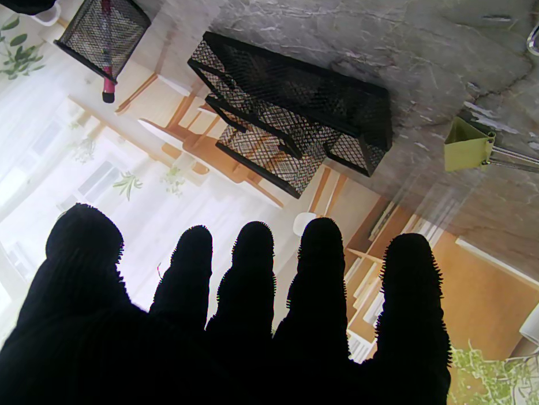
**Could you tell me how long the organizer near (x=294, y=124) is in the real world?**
Around 18.6 cm

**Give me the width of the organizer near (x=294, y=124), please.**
Around 11.7 cm

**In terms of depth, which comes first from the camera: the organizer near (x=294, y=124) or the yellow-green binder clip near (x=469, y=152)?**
The yellow-green binder clip

